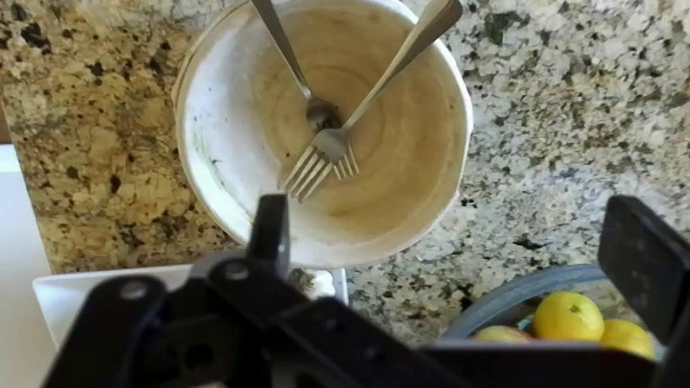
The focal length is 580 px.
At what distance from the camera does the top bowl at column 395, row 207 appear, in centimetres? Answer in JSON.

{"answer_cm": 45.3}

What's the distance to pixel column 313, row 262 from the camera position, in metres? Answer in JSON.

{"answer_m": 0.431}

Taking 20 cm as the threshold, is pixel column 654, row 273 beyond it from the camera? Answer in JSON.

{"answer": false}

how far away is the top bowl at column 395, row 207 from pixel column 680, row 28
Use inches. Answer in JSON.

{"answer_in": 10.4}

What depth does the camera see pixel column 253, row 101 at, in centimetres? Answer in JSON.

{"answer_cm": 45.3}

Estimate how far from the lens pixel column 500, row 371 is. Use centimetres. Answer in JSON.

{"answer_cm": 9.2}

